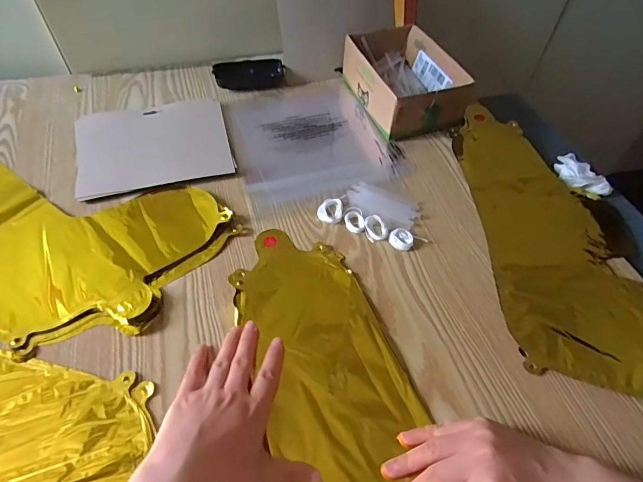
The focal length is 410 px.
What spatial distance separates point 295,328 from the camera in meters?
0.41

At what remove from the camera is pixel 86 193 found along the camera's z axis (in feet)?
1.70

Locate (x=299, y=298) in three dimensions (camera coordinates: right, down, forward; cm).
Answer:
(-2.3, 6.0, 43.0)

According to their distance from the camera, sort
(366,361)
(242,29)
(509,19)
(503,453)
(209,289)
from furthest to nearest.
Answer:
(509,19) > (242,29) > (209,289) > (366,361) > (503,453)

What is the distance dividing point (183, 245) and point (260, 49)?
1.445 feet

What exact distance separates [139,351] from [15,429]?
0.11 meters

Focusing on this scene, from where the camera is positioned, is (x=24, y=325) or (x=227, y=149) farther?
(x=227, y=149)

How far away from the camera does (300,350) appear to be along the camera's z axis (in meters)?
0.39

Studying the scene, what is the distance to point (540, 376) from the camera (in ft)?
1.27

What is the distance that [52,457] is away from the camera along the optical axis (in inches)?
12.98

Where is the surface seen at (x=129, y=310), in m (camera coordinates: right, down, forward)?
(-0.191, 0.069, 0.409)

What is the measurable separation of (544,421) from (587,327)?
11.3 cm

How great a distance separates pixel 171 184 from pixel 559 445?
0.50 m

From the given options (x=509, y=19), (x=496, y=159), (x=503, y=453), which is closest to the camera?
(x=503, y=453)

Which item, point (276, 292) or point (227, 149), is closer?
point (276, 292)

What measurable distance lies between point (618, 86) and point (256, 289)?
959 mm

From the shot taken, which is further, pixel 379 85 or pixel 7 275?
pixel 379 85

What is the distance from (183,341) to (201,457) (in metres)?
0.14

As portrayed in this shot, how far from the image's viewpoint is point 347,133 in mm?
605

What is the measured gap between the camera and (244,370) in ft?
1.19

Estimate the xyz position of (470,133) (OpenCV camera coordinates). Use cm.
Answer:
(21.6, -15.7, 59.5)

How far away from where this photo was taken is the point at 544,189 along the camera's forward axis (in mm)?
538

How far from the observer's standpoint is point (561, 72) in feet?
3.34
